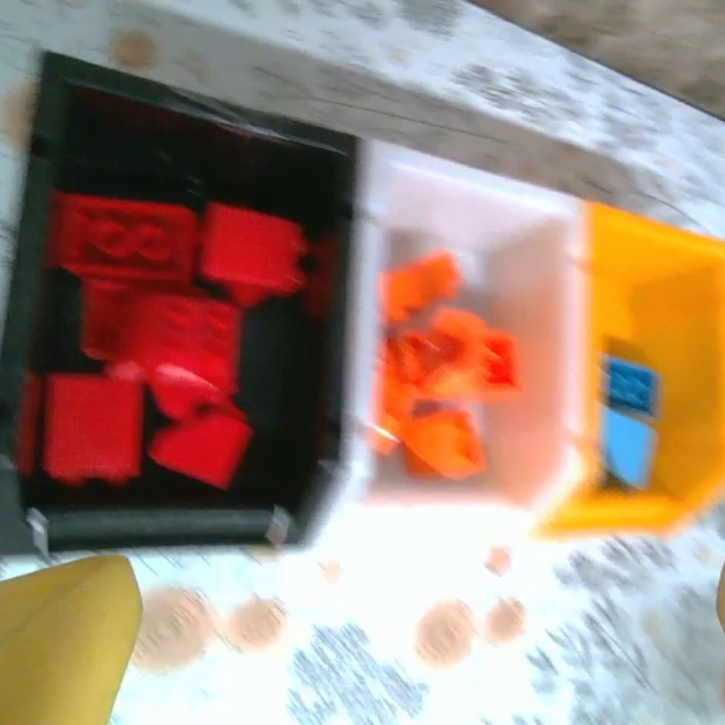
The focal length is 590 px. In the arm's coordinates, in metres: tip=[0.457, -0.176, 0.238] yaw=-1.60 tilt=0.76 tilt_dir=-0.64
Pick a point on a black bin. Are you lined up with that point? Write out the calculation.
Black bin: at (12, 302)
Going straight down, the gripper lands at: (229, 502)
Offset right in the picture ≈ -0.077 m
Offset up in the picture ≈ 0.070 m
Picture right, in the arm's axes = (cos(yaw), sin(yaw)) = (cos(-1.60), sin(-1.60)) = (-0.029, -1.000)
Picture up, in the arm's axes = (-sin(yaw), cos(yaw)) = (1.000, -0.029)
Move = offset right × picture right + offset up × picture up = -0.077 × (-0.029, -1.000) + 0.070 × (1.000, -0.029) = (0.072, 0.075) m
New position = tip + move = (0.457, -0.176) + (0.072, 0.075) = (0.529, -0.101) m
Length of the move = √(0.072² + 0.075²) = 0.104 m
Lined up (within 0.02 m)? 0.104 ≥ 0.02, so no
